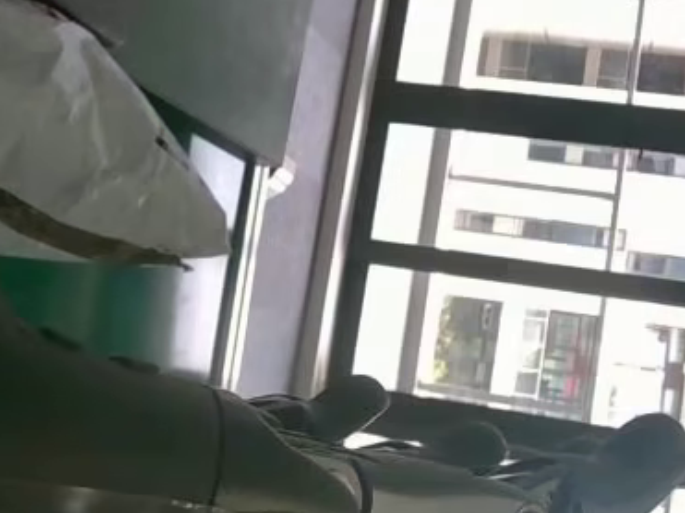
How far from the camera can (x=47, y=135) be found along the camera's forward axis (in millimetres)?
422

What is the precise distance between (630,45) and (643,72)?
0.11 metres

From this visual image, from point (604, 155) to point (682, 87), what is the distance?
32.3cm

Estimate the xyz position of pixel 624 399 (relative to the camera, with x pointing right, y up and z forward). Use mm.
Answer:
(850, -433, 2300)

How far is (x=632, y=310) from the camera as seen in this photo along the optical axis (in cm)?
232.9

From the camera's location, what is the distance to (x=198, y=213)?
498 mm

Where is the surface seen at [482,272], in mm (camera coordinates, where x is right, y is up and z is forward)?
(461, -51, 2557)

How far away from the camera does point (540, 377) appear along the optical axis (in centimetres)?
242.6

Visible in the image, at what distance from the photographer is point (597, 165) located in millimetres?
2444

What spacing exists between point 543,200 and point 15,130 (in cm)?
224.2

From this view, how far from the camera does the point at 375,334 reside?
2689mm

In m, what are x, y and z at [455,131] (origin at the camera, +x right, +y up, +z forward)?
(0.388, 0.424, 2.675)

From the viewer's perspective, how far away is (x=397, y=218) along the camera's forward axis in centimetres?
271.2

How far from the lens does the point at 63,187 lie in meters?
0.44

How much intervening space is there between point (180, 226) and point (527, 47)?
2333 millimetres

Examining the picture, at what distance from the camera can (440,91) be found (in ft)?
8.90

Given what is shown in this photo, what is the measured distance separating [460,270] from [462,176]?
0.32m
